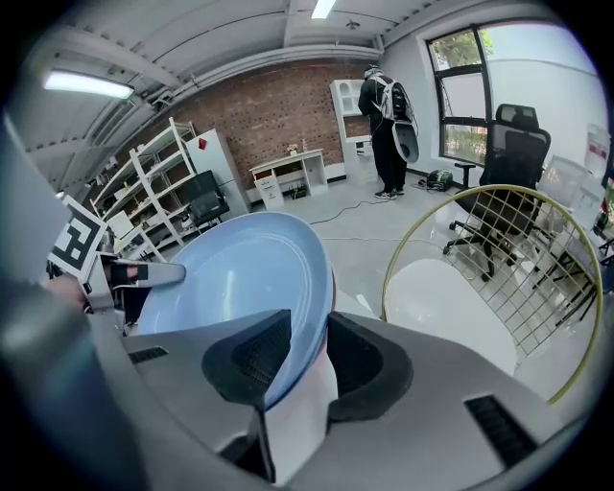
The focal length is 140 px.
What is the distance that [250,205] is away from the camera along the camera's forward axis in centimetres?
264.6

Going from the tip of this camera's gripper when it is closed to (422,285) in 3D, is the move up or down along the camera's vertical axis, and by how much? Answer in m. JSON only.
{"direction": "down", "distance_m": 0.060}

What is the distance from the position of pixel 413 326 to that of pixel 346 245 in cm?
97.4

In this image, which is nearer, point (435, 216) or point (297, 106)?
point (435, 216)

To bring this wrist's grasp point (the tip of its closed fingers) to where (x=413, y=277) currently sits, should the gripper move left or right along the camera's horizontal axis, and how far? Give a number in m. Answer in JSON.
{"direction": "right", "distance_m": 0.284}

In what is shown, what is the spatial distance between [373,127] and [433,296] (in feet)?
6.28

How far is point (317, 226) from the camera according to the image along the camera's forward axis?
156.1 centimetres

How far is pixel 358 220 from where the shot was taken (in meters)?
1.48

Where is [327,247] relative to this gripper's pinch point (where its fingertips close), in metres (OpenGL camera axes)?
(0.166, 0.002, -1.135)

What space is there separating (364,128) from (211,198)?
290.2 cm

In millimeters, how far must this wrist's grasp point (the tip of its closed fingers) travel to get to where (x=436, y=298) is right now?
379

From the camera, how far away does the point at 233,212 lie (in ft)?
7.36

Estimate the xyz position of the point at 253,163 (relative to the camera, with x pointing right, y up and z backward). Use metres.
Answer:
(-1.026, 1.456, -2.409)

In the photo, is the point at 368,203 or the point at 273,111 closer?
the point at 368,203

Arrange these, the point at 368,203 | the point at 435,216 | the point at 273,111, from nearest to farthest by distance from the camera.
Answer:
the point at 435,216, the point at 368,203, the point at 273,111

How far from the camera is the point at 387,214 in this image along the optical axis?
4.755 ft

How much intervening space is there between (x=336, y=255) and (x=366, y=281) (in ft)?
1.07

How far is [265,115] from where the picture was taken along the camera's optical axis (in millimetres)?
1993

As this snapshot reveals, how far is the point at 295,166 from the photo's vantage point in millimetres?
2531

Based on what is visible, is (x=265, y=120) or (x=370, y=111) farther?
(x=265, y=120)

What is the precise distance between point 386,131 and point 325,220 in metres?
1.28

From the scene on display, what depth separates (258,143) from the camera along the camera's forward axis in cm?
223.6

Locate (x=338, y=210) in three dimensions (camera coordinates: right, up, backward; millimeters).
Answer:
(361, 393, -1768)

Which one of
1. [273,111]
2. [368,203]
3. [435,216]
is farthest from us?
[273,111]

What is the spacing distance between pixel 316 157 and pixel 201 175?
5.914ft

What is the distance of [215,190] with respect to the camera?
1774 mm

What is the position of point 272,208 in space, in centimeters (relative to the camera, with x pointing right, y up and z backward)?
(-60.9, 56.3, -237.1)
